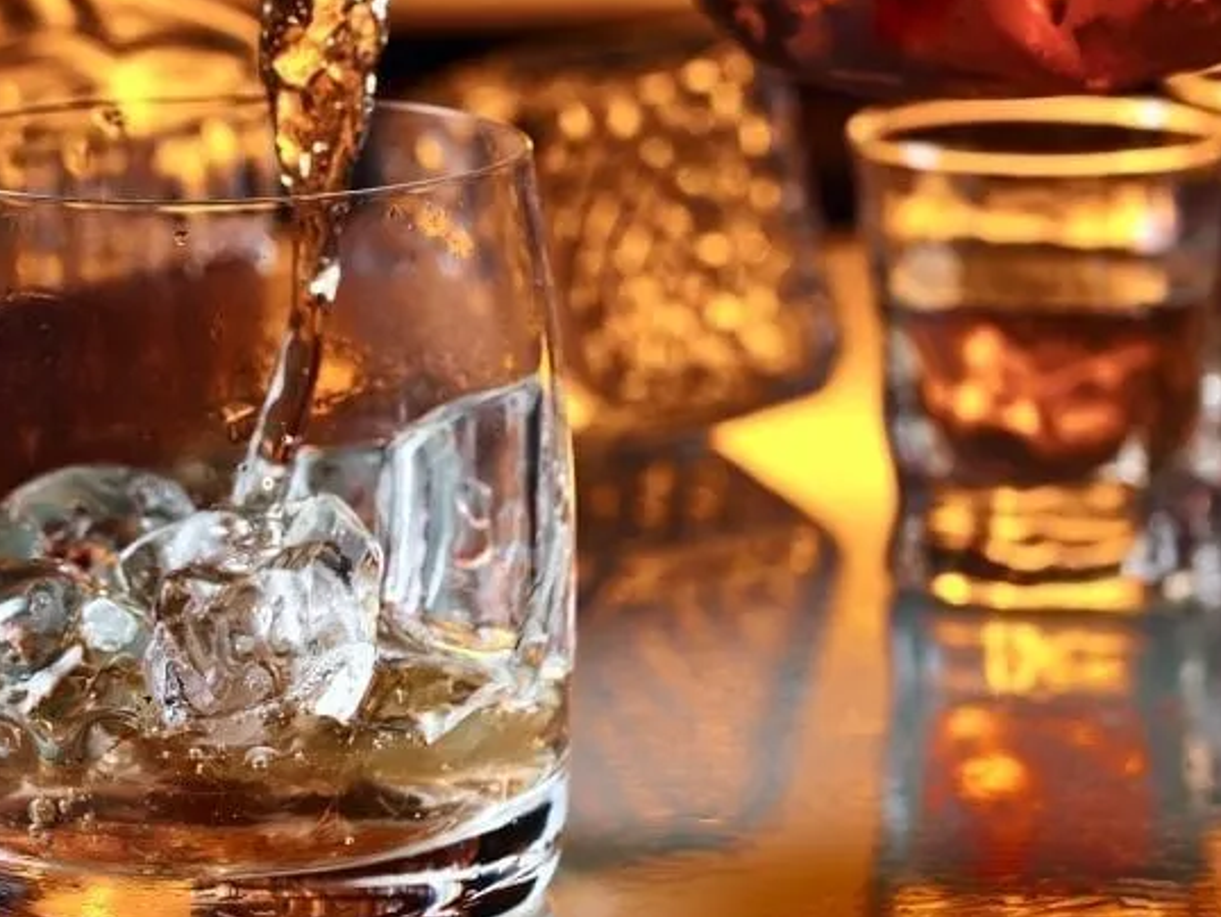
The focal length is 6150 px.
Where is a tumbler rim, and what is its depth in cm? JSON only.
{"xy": [200, 114], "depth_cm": 80.1}
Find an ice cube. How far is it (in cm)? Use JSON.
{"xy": [259, 616], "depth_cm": 71.4}
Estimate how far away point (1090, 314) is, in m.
0.860
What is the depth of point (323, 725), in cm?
71.4
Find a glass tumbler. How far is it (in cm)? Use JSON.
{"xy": [189, 593], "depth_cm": 71.6}
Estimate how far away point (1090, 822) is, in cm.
77.9
